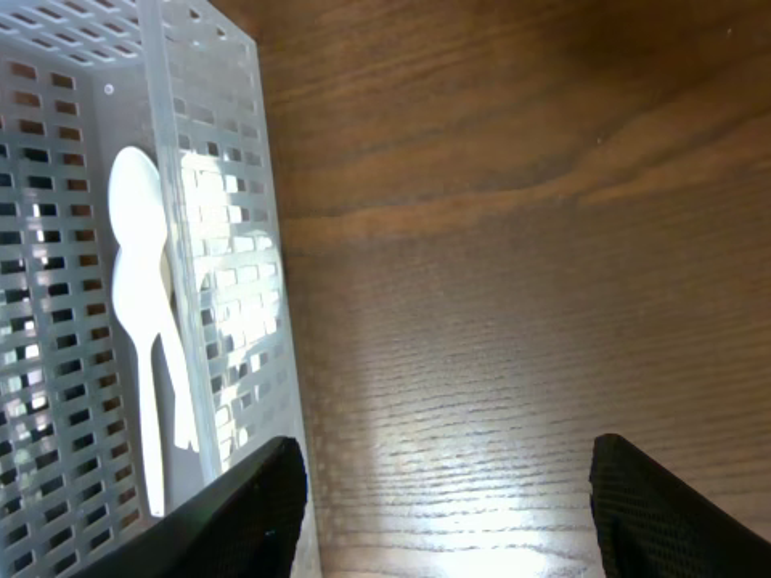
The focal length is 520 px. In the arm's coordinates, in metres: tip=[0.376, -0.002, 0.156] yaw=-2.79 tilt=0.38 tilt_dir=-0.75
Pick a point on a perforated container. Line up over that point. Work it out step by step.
Perforated container: at (69, 79)
Where the gripper would land: (501, 328)
Error right in the image ≈ -0.238 m
Error up in the image ≈ 0.131 m
Image right, in the arm's axes = (cos(yaw), sin(yaw)) = (cos(-2.79), sin(-2.79)) = (-0.939, -0.344)
Image up, in the arm's axes = (-sin(yaw), cos(yaw)) = (0.344, -0.939)
Move = error right · image right + error up · image up = -0.238 · (-0.939, -0.344) + 0.131 · (0.344, -0.939) = (0.269, -0.041) m
New position = tip + move = (0.376, -0.002) + (0.269, -0.041) = (0.645, -0.043) m
Length of the move = √(0.269² + (-0.041)²) = 0.272 m
Lined up to begin with (within 0.02 m)? 0.272 ≥ 0.02, so no
